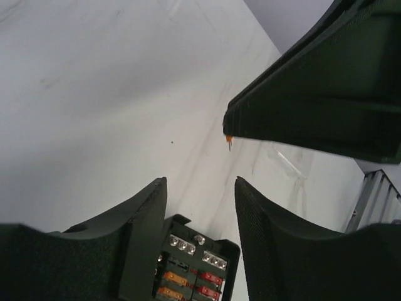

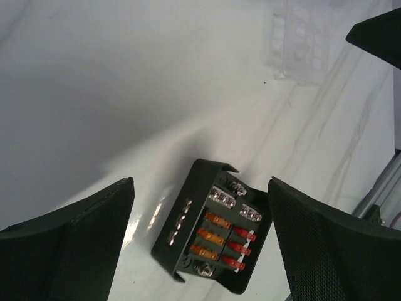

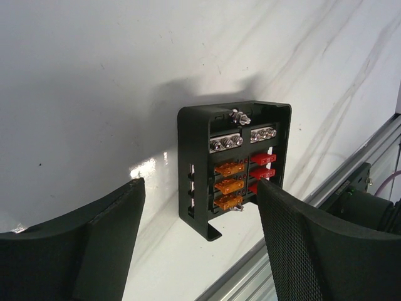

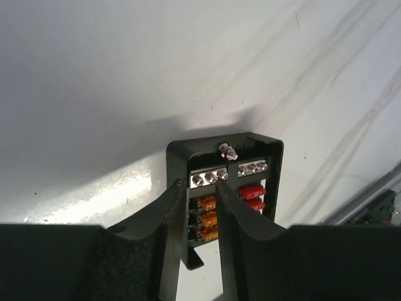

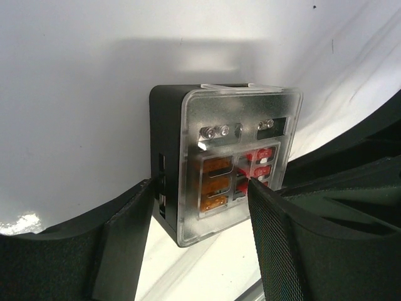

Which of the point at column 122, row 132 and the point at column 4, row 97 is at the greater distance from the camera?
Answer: the point at column 122, row 132
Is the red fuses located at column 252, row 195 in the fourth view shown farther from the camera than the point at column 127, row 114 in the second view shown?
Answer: yep
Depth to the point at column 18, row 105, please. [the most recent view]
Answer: 4.0in
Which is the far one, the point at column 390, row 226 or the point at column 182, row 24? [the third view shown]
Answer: the point at column 390, row 226
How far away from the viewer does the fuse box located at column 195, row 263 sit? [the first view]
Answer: 9.1in
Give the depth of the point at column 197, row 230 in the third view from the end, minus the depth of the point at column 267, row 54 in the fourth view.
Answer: -1.3in
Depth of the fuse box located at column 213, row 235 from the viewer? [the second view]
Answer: 7.2in
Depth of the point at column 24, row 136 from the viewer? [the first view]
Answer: 8.6in
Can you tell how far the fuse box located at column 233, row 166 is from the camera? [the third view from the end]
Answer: 6.3in
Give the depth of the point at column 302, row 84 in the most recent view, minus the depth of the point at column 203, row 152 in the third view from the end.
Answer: 2.7in
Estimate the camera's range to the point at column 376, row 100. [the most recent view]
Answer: 12.9in
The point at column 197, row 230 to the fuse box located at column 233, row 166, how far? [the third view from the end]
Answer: 2.0in
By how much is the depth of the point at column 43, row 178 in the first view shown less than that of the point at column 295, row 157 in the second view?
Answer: 3.1in
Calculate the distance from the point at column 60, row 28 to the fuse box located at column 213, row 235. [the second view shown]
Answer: 6.4in
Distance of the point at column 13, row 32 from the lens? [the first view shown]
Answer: 9.6in
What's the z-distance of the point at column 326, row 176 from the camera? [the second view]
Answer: 13.6in
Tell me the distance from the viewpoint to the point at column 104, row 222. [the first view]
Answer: 3.2in
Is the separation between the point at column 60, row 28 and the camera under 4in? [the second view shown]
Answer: nope
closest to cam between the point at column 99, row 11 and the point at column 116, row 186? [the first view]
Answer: the point at column 116, row 186
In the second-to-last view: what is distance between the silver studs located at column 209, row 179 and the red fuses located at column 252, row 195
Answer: 1.7in
